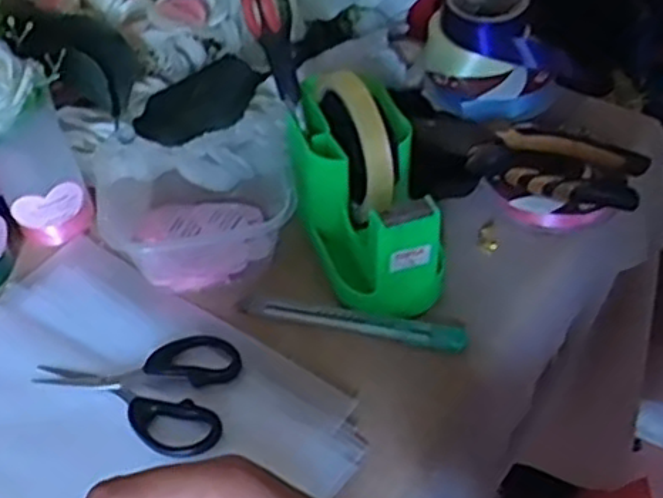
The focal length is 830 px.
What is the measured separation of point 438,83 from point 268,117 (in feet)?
0.43

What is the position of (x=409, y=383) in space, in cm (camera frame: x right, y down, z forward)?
(4.3, 7.5, 46.9)

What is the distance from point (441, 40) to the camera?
60.3cm

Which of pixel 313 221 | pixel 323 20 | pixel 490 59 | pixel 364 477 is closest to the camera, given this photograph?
pixel 364 477

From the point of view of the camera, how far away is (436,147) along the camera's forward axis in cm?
57.6

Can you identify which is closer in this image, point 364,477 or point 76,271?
point 364,477

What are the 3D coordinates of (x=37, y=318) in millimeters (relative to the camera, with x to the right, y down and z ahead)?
(-180, 42, 502)

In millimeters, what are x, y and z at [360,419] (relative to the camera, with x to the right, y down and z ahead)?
(16, 93, 456)

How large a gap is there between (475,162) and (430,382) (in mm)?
169

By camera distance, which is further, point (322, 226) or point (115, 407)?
point (322, 226)

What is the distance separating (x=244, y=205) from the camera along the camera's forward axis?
1.855ft

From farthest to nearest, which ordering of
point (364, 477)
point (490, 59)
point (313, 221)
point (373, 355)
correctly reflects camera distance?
point (490, 59), point (313, 221), point (373, 355), point (364, 477)

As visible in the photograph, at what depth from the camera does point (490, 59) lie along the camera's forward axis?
1.933ft

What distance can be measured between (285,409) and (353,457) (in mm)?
47

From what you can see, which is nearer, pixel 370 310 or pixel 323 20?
pixel 370 310

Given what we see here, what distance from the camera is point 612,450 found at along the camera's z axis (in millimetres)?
1067

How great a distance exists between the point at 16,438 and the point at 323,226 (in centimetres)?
22.1

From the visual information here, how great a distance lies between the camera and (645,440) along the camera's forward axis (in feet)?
3.49

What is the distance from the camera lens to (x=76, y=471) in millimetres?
434

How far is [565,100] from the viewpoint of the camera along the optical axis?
0.62m

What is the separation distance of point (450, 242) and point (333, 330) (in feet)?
0.33

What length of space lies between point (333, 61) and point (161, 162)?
145 mm

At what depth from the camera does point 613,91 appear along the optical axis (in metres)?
0.95
